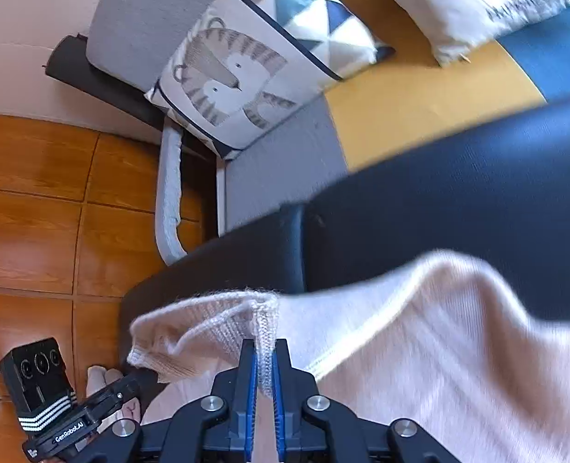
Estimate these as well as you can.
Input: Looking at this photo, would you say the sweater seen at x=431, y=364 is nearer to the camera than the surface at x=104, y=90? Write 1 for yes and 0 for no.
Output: 1
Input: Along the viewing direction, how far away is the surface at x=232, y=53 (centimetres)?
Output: Depth: 49 centimeters.
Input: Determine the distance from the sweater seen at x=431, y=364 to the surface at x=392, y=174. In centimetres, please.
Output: Looks like 15 centimeters.
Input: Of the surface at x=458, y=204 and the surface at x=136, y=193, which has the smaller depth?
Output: The surface at x=458, y=204, it seems.
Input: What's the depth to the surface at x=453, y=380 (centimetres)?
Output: The surface at x=453, y=380 sits about 14 centimeters away.
